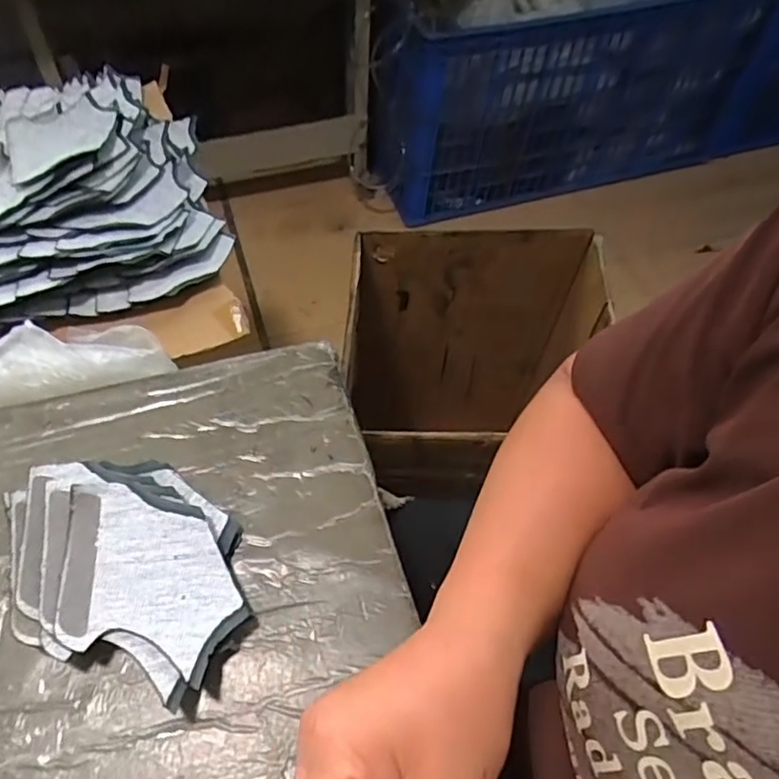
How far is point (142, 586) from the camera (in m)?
0.381
